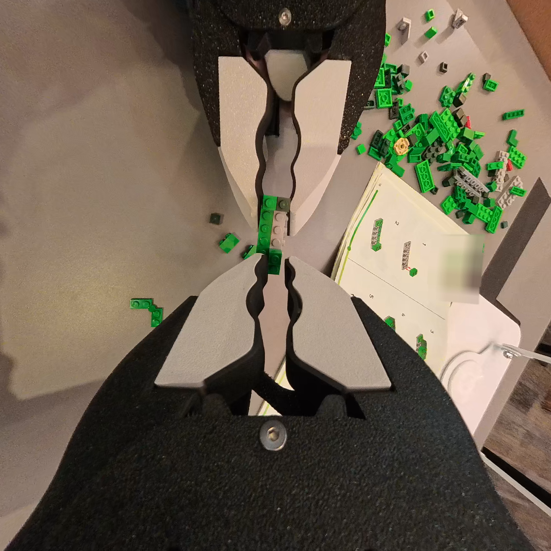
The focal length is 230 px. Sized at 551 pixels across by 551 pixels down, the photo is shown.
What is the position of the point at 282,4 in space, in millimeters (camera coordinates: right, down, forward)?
(3, -122, 104)

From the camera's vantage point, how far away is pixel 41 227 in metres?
0.170

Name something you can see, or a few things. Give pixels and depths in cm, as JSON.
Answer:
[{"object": "open instruction booklet", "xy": [396, 253], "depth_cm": 26.6}, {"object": "small lego assembly", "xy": [271, 229], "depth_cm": 14.5}]

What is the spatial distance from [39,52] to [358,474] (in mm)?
283

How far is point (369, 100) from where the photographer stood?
22.8 centimetres

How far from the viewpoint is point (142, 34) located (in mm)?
173

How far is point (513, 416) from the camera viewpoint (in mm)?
1566

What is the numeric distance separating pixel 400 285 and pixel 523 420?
90.74 inches

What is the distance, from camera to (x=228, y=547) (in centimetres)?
3.6

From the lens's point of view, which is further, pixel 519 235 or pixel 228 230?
pixel 519 235

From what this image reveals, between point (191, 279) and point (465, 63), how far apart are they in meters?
0.381

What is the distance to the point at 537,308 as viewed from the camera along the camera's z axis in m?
0.361

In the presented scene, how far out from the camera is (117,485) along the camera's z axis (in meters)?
0.042

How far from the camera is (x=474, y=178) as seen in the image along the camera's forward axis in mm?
265

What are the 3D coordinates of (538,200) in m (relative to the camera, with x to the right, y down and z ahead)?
(0.373, -0.106, 0.328)

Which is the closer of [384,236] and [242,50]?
[242,50]

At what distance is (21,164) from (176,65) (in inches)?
5.30
